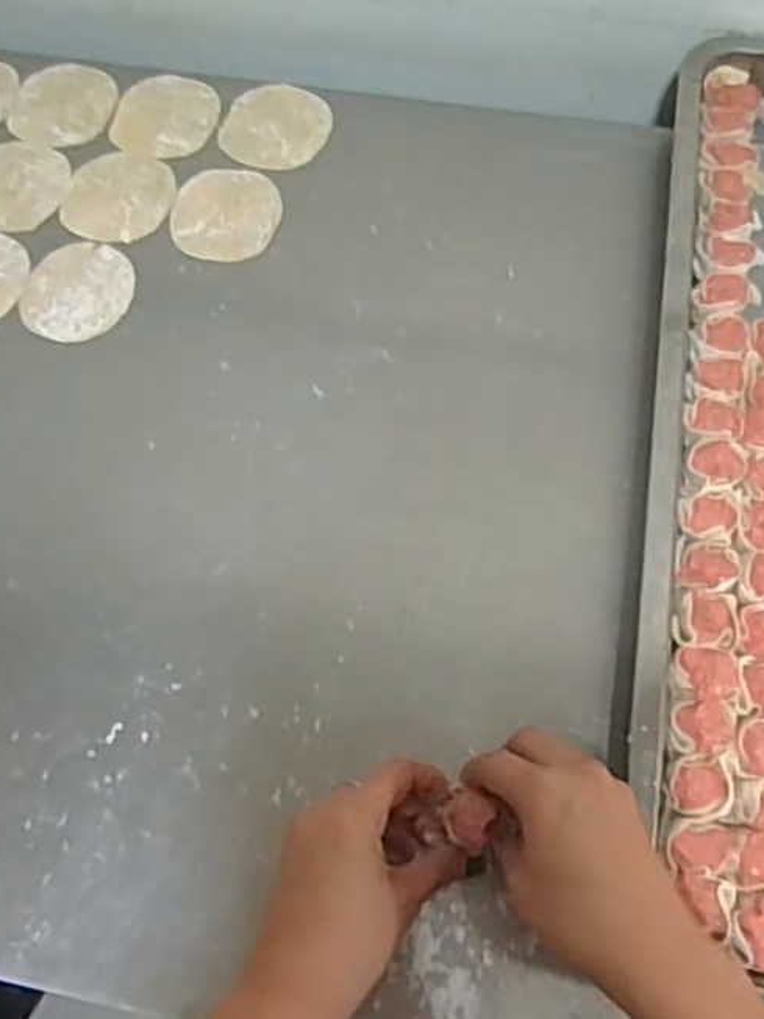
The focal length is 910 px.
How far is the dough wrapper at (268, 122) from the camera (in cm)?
67.7
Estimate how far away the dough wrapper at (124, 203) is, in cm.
65.4
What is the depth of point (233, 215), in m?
0.644
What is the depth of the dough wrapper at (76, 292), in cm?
62.4
